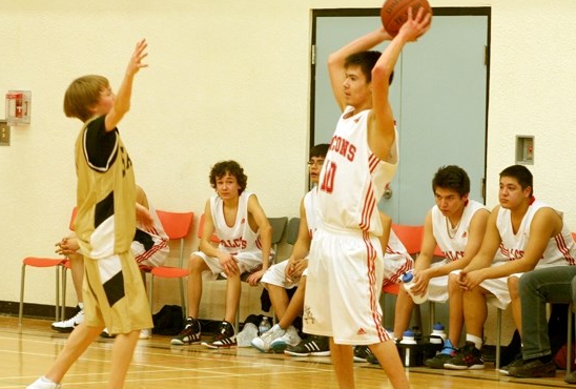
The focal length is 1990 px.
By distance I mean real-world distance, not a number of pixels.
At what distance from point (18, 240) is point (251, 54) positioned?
3.09 metres

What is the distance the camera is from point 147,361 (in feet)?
41.9

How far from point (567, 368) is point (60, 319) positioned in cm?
577

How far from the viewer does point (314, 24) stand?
15.5 metres

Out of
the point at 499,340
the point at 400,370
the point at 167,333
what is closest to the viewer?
the point at 400,370

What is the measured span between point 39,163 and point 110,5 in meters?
1.61

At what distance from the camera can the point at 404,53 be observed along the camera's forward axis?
1491 centimetres

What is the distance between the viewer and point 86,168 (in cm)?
853

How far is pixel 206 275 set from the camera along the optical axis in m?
15.1

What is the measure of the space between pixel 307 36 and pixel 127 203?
702cm

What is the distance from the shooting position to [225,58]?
16.0 m

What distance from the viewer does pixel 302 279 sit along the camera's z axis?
14021 millimetres

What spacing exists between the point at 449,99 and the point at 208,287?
277 centimetres

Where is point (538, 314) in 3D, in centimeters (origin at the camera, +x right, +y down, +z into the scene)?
(153, 74, 1212)

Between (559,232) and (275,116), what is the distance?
3.67 meters

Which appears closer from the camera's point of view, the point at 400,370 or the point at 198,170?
the point at 400,370

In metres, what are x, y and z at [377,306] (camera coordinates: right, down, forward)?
(0.38, 0.47, 8.38)

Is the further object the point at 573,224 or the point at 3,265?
the point at 3,265

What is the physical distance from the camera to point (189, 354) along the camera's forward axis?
1356cm

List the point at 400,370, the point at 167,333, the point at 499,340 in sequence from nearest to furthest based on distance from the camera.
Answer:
the point at 400,370 < the point at 499,340 < the point at 167,333

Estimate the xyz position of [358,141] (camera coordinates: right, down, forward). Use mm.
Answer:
(298, -223, 8350)

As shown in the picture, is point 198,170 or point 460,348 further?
point 198,170

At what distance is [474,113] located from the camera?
14.5 meters
